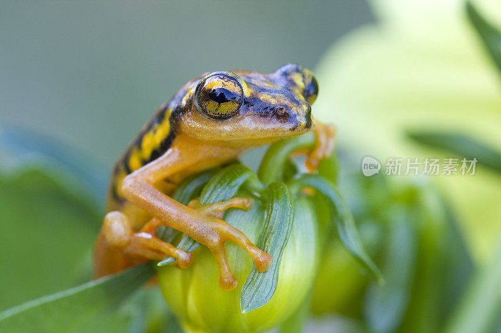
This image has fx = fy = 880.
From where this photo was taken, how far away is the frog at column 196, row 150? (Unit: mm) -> 78 mm
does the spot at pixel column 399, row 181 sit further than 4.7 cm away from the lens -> Yep
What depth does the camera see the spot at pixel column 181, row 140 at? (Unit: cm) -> 7.9 cm
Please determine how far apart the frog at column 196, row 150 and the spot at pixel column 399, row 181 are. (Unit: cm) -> 2.6 cm
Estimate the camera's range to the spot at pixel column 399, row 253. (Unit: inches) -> 3.4 in
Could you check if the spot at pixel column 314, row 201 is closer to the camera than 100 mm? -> Yep
